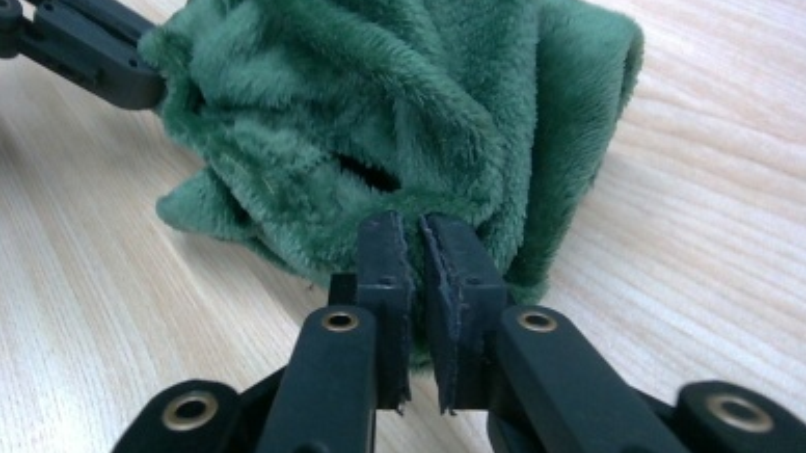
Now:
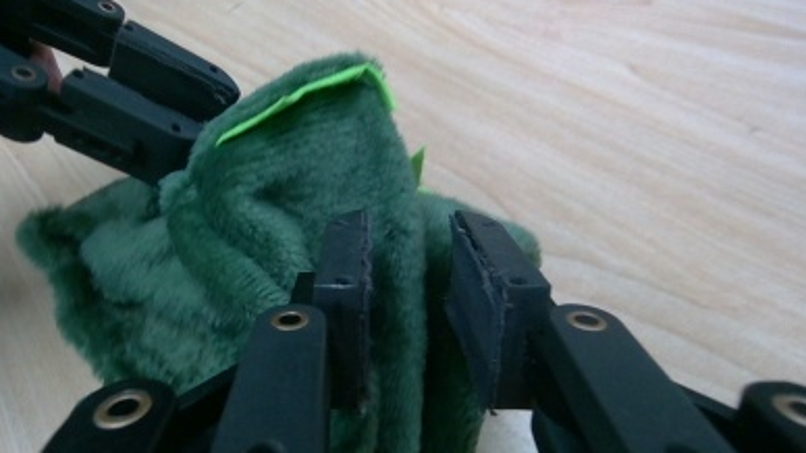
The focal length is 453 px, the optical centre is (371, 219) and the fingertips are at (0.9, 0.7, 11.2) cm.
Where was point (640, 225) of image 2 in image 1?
[724, 70]
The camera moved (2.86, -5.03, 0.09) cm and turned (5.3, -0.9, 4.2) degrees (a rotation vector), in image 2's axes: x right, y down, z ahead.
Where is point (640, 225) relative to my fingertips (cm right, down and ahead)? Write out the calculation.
Match in image 1: (724, 70)
Lens distortion: small
Without the rotation = (724, 70) rotated by (-5.3, 0.9, -4.2) degrees = (715, 89)
Shift in y = 89 - 225 = -136 px
Pixels from centre = 89 - 219 = -130 px
Depth = (focal length * move down - pixels from centre * move ahead) / shift = (453 * (-5.03) - (-130) * 0.09) / (-136) = (-2278.59 - (-11.7)) / (-136) = -2266.89 / (-136) = 16.7 cm
Right of the camera = (x - centre x) * depth / focal length = (640 - 371) * 16.7 / 453 = 9.9 cm
Down from the camera = (y - centre y) * depth / focal length = (225 - 219) * 16.7 / 453 = 0.2 cm
Offset = (right, down, depth) - fingertips = (9.9, 0.2, 16.7) - (0.9, 0.7, 11.2) = (9.0, -0.5, 5.5) cm
Is that point where the fingertips would close? no
